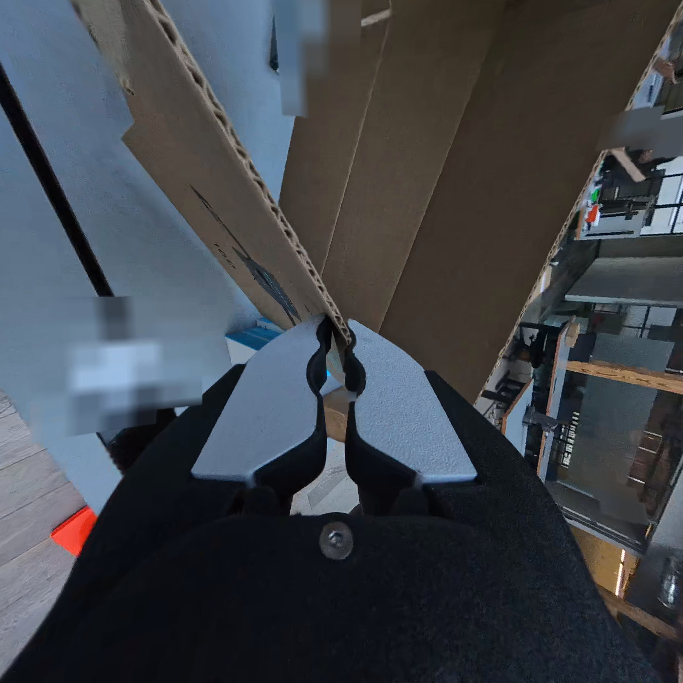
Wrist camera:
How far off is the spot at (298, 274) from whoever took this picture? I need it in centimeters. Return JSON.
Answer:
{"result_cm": 11.4}
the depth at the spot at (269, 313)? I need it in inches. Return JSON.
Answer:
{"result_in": 10.3}
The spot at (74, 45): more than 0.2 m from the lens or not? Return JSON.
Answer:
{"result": true}
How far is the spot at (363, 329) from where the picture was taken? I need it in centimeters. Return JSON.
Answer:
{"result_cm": 11.8}
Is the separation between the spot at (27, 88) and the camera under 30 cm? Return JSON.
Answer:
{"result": false}
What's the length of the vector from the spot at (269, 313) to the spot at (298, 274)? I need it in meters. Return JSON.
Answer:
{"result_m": 0.155}
